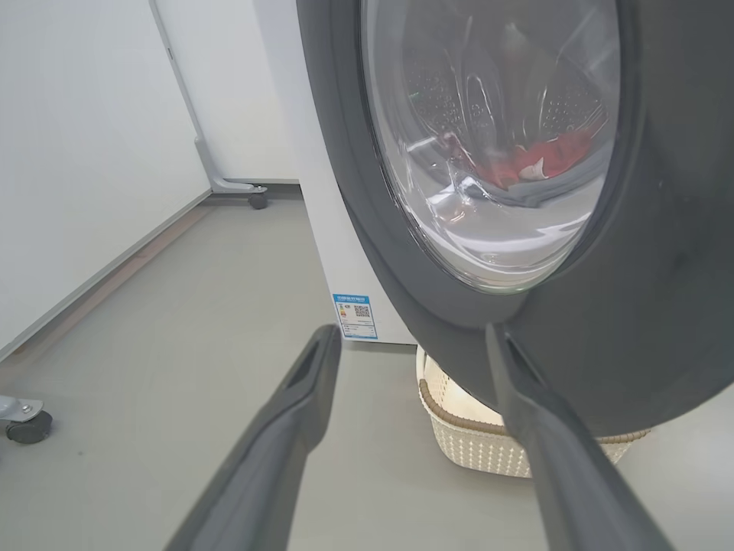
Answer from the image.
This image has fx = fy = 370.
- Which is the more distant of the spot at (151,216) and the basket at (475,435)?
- the spot at (151,216)
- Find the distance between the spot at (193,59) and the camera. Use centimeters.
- 108.2 centimeters
